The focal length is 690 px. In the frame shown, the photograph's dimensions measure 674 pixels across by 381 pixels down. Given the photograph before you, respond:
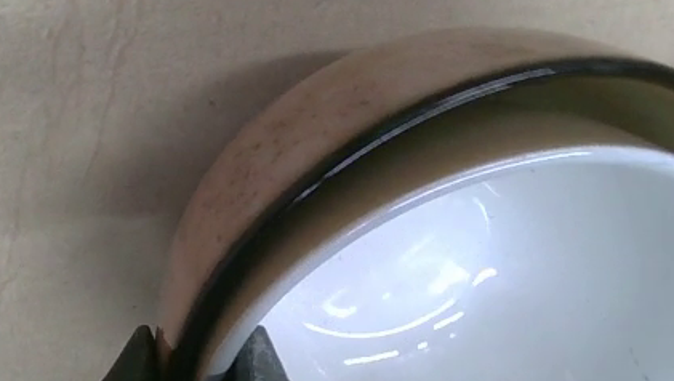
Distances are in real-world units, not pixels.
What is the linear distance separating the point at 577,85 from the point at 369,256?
0.234ft

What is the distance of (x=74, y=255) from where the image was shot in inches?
6.52

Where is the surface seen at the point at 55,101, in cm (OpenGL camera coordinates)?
(-6.2, 1.9, -14.5)

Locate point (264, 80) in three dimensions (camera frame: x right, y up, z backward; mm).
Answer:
(-18, 26, -165)

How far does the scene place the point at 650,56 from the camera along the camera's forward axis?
22.1cm

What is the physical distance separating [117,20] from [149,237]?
0.057m

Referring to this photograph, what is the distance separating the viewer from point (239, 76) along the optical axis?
0.162 meters

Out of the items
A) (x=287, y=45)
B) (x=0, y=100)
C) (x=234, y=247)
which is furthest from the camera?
(x=287, y=45)

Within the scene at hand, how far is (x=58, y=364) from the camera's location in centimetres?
17.9

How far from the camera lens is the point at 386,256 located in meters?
0.185

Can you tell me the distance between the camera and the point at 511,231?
0.185m

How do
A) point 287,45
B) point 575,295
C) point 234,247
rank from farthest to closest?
1. point 575,295
2. point 287,45
3. point 234,247

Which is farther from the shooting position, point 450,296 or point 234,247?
point 450,296

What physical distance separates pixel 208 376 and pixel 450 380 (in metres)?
0.091

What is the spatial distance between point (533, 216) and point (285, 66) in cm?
7.3

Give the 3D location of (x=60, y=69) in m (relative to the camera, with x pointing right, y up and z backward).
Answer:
(-0.059, 0.026, -0.142)

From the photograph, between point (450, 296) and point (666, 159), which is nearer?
point (666, 159)

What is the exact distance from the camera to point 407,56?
134mm

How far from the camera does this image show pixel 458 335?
0.191 metres

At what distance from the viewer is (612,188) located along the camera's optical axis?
16.3cm

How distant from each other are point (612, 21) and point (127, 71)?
0.137 metres

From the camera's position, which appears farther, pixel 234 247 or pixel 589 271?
pixel 589 271

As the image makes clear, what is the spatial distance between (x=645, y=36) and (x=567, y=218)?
0.238 feet
